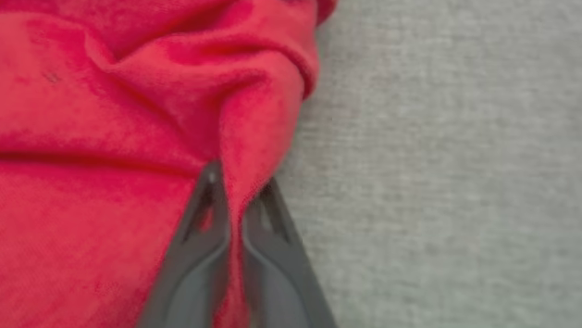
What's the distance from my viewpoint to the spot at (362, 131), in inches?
~4.4 in
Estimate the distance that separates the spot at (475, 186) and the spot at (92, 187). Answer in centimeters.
~8.4 cm
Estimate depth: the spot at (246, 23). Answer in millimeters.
~95 mm
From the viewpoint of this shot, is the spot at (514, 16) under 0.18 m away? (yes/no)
Yes
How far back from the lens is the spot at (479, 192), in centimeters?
~10.1 cm
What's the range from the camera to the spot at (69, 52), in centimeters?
~10.4 cm
